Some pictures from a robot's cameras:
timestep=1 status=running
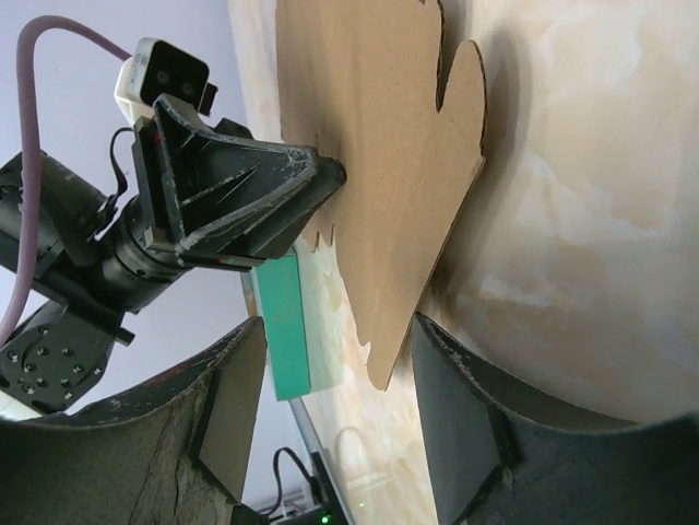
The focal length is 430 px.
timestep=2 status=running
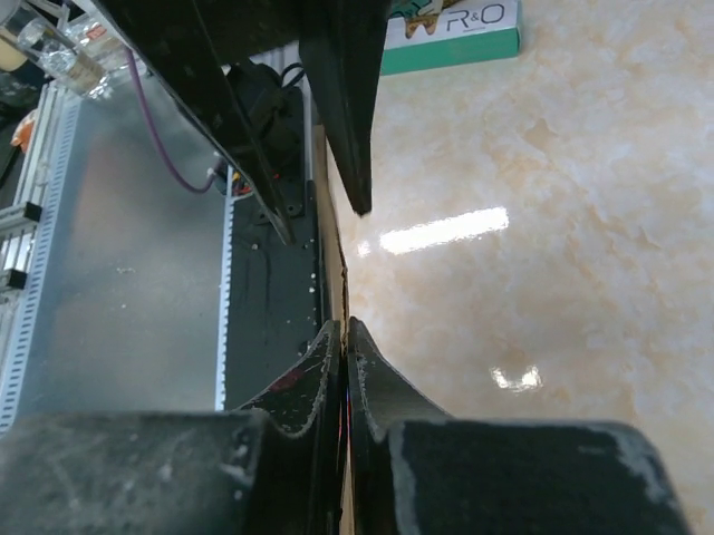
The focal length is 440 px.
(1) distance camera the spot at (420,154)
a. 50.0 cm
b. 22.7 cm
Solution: a. 50.0 cm
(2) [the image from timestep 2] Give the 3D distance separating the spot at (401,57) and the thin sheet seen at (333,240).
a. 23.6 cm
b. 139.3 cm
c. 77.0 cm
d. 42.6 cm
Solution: a. 23.6 cm
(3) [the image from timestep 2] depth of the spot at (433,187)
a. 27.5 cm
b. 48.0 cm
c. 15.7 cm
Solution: b. 48.0 cm
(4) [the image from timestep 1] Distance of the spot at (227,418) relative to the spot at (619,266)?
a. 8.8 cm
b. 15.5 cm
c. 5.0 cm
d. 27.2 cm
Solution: a. 8.8 cm
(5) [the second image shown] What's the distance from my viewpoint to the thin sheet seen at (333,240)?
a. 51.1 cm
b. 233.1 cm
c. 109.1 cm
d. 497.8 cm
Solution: a. 51.1 cm
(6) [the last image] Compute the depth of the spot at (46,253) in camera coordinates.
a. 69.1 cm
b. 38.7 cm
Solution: a. 69.1 cm
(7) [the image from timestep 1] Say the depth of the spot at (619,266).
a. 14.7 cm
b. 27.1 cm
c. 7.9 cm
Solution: c. 7.9 cm
